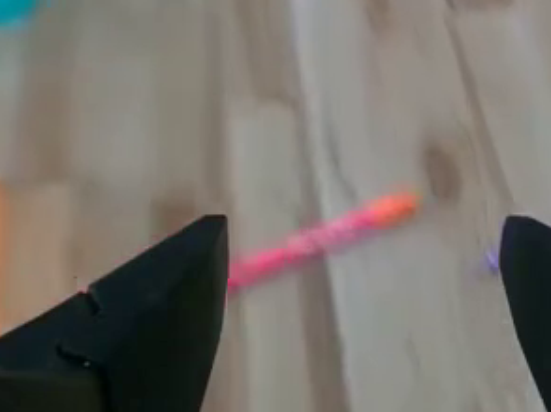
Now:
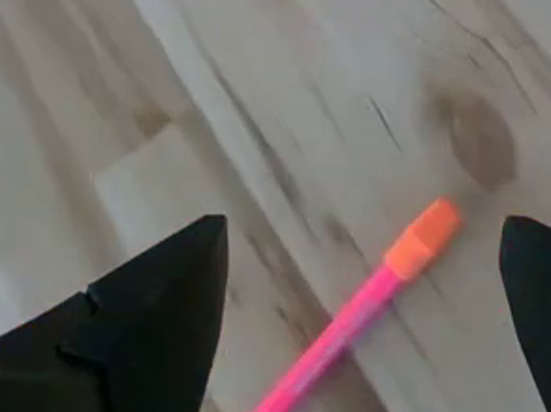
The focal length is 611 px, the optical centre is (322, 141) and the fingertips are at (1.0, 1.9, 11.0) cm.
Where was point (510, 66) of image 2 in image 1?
[476, 153]
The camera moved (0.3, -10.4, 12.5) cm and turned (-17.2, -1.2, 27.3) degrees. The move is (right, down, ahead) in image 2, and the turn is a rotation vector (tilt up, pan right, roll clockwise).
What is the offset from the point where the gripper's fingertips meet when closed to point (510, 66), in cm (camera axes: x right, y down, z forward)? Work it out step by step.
Same point in image 1: (476, 153)
Lens distortion: small
Corrected for the turn = (476, 153) rotated by (17.2, 1.2, -27.3) degrees = (441, -110)
Disparity in y = -110 - 66 = -176 px
Pixels from centre = -110 - 141 = -251 px
Depth = (focal length * move down - pixels from centre * move ahead) / disparity = (611 * (-10.4) - (-251) * 12.5) / (-176) = (-6354.4 - (-3137.5)) / (-176) = -3216.9 / (-176) = 18.3 cm
Right of the camera = (x - centre x) * depth / focal length = (510 - 322) * 18.3 / 611 = 5.6 cm
Down from the camera = (y - centre y) * depth / focal length = (66 - 141) * 18.3 / 611 = -2.2 cm
Offset = (right, down, depth) - fingertips = (5.6, -2.2, 18.3) - (1.0, 1.9, 11.0) = (4.6, -4.1, 7.3) cm
Between the fingers? no
